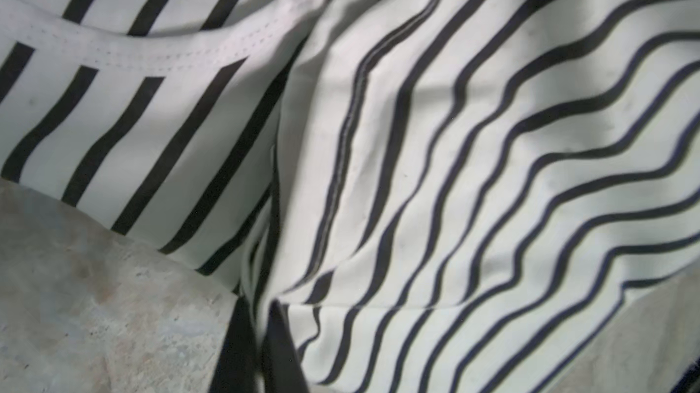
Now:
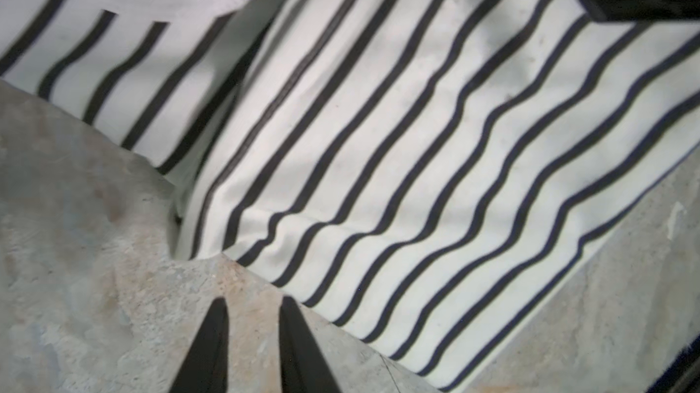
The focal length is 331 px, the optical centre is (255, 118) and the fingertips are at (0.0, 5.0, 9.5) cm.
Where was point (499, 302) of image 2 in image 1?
[539, 354]
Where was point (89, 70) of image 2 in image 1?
[68, 143]
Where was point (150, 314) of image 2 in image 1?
out of view
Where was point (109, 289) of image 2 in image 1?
[100, 376]
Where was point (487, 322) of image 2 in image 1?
[525, 377]
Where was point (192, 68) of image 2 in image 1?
[197, 130]
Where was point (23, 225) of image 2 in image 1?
out of view
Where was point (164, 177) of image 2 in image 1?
[167, 255]
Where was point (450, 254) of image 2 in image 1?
[487, 305]
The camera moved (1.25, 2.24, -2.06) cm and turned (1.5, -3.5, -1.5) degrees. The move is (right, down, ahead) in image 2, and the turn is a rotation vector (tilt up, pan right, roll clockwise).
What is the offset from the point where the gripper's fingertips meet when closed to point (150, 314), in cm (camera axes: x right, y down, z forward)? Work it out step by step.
Same point in image 1: out of view, so can't triangulate
Depth ≈ 15.8 cm
Right of the camera ≈ -5.0 cm
Down from the camera ≈ 8.8 cm
Offset = (right, down, depth) - fingertips = (-5.0, 8.8, 15.8) - (0.0, 5.0, 9.5) = (-5.0, 3.8, 6.3) cm
Would closing now pinch that exact spot? no
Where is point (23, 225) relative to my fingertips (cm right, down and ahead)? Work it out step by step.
Same point in image 1: out of view, so can't triangulate
Depth ≈ 14.2 cm
Right of the camera ≈ -10.0 cm
Down from the camera ≈ 4.3 cm
Offset = (right, down, depth) - fingertips = (-10.0, 4.3, 14.2) - (0.0, 5.0, 9.5) = (-10.0, -0.7, 4.7) cm
Would closing now pinch that exact spot? no
